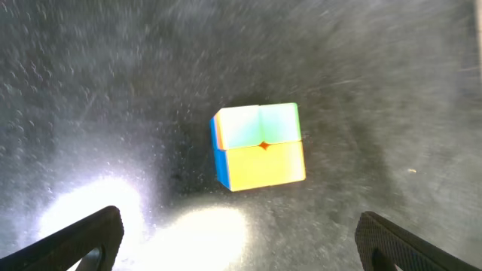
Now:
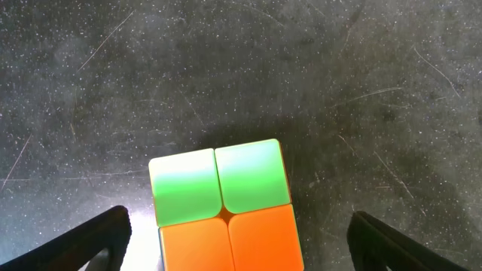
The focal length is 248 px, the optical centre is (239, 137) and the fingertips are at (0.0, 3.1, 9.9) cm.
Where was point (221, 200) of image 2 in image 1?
[262, 136]
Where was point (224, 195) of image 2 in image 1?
[264, 133]
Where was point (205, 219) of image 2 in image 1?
[253, 146]
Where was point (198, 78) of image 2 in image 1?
[228, 59]
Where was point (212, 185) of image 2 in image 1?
[257, 127]
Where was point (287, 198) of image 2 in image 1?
[299, 137]
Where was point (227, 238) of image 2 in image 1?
[265, 157]
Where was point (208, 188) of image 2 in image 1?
[255, 128]
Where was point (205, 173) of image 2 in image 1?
[253, 119]
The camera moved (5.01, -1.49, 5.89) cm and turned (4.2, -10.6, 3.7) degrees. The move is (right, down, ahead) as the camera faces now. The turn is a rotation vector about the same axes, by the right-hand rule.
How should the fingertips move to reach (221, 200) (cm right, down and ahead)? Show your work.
Same point in image 1: (262, 136)
Lens distortion: small
Corrected for the turn = (262, 136) rotated by (-4.2, 10.6, -3.7) degrees = (310, 151)
Parallax in x = 310 - 221 = 89 px
Pixels from centre = 310 - 239 = 71 px
Depth = (focal length * move right - pixels from centre * move ahead) / parallax = (248 * 5.01 - 71 * 5.89) / 89 = (1242.48 - 418.19) / 89 = 824.29 / 89 = 9.3 cm
Right of the camera = (x - centre x) * depth / focal length = (221 - 239) * 9.3 / 248 = -0.7 cm
Down from the camera = (y - centre y) * depth / focal length = (200 - 137) * 9.3 / 248 = 2.4 cm
Offset = (right, down, depth) - fingertips = (-0.7, 2.4, 9.3) - (0.0, 3.1, 9.9) = (-0.7, -0.7, -0.6) cm
Between the fingers? yes
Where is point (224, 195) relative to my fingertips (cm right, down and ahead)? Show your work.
Same point in image 1: (264, 133)
Lens distortion: small
Corrected for the turn = (264, 133) rotated by (-4.2, 10.6, -3.7) degrees = (312, 148)
Parallax in x = 312 - 224 = 88 px
Pixels from centre = 312 - 239 = 73 px
Depth = (focal length * move right - pixels from centre * move ahead) / parallax = (248 * 5.01 - 73 * 5.89) / 88 = (1242.48 - 429.97) / 88 = 812.51 / 88 = 9.2 cm
Right of the camera = (x - centre x) * depth / focal length = (224 - 239) * 9.2 / 248 = -0.6 cm
Down from the camera = (y - centre y) * depth / focal length = (195 - 137) * 9.2 / 248 = 2.2 cm
Offset = (right, down, depth) - fingertips = (-0.6, 2.2, 9.2) - (0.0, 3.1, 9.9) = (-0.6, -0.9, -0.7) cm
Between the fingers? maybe
